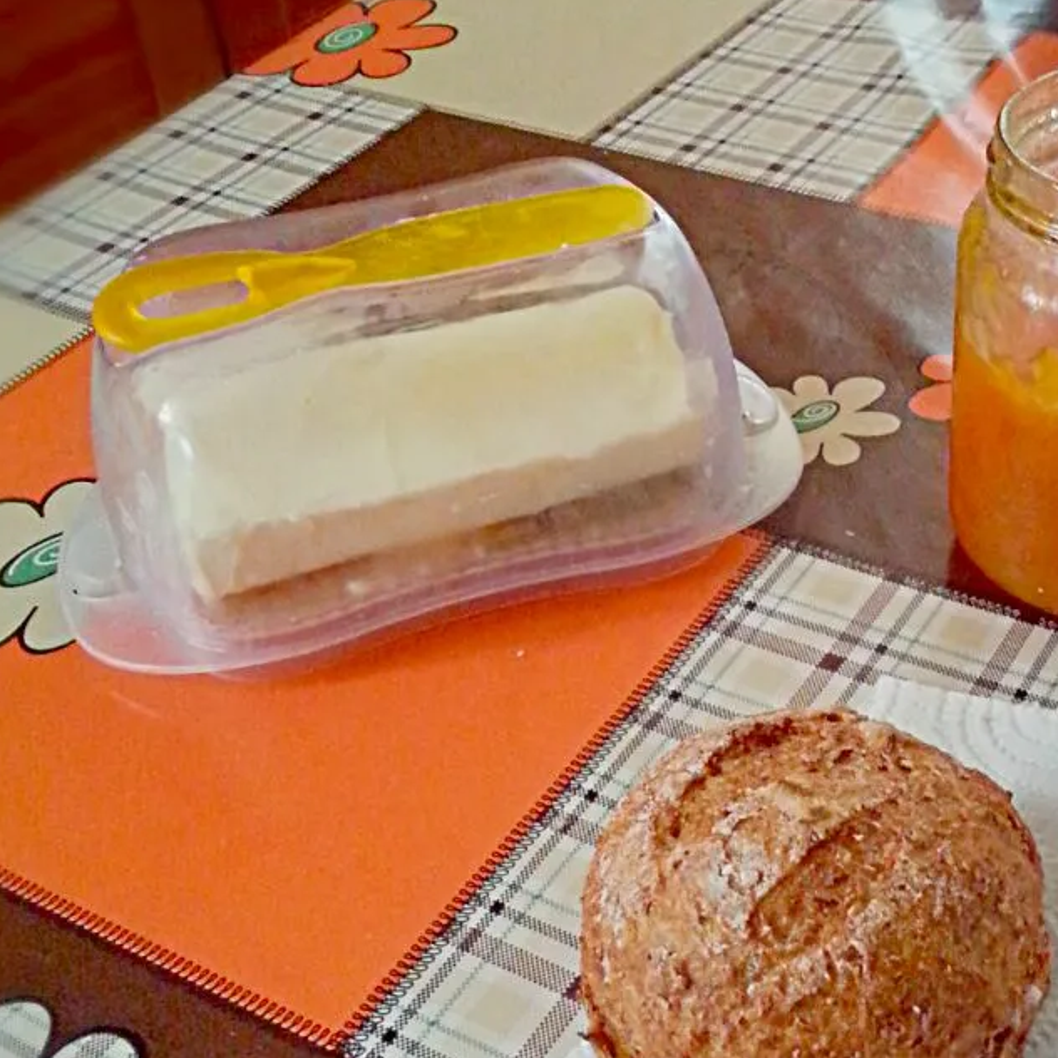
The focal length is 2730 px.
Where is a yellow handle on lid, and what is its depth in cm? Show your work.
Location: (354, 261)
Edges: (92, 317), (650, 201)
Size in pixels = sqrt((650 - 92)**2 + (317 - 201)**2) = 570 px
Real size ~ 13.4 cm
Distance = focal length * real size / size in pixels = 2730 * 13.4 / 570 = 64.2 cm
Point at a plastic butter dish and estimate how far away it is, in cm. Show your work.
Location: (407, 417)
Edges: (67, 533), (729, 347)
Size in pixels = sqrt((729 - 67)**2 + (533 - 347)**2) = 688 px
Real size ~ 15.8 cm
Distance = focal length * real size / size in pixels = 2730 * 15.8 / 688 = 62.7 cm
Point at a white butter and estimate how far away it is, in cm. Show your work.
Location: (422, 437)
Edges: (169, 498), (688, 372)
Size in pixels = sqrt((688 - 169)**2 + (498 - 372)**2) = 534 px
Real size ~ 12.0 cm
Distance = focal length * real size / size in pixels = 2730 * 12.0 / 534 = 61.3 cm
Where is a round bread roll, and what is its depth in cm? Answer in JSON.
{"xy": [811, 945], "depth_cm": 49.9}
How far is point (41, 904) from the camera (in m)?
0.57
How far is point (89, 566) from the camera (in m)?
0.65
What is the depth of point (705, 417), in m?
0.65
